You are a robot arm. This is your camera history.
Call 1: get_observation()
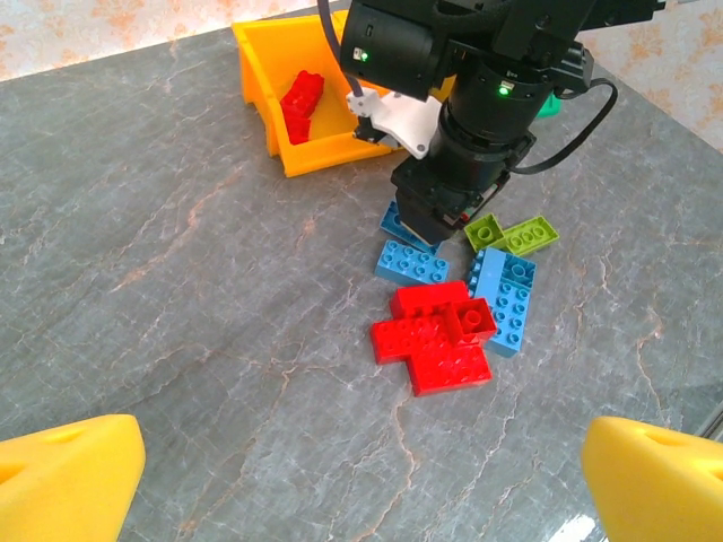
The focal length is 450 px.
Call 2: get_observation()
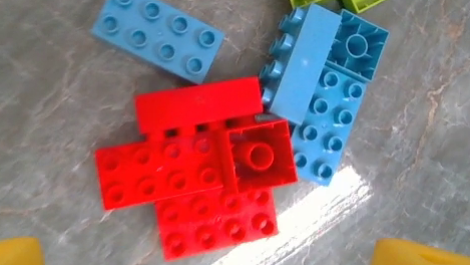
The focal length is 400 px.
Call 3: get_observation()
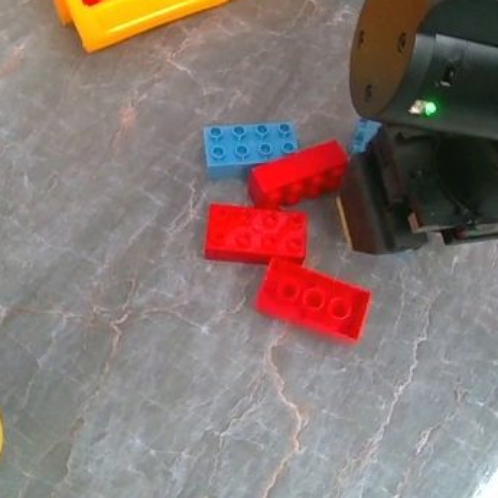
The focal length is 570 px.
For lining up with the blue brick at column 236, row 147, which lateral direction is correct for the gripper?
Left.
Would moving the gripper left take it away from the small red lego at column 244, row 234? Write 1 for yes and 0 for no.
0
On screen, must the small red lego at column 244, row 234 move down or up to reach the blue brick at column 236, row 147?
Up.
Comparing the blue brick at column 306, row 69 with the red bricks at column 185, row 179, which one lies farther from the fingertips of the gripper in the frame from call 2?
The blue brick.
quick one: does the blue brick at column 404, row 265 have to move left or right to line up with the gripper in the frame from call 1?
Left.
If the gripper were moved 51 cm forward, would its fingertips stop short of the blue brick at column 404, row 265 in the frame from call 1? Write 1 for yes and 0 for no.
0
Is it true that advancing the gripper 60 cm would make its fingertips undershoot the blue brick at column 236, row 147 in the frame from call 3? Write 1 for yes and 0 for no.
0
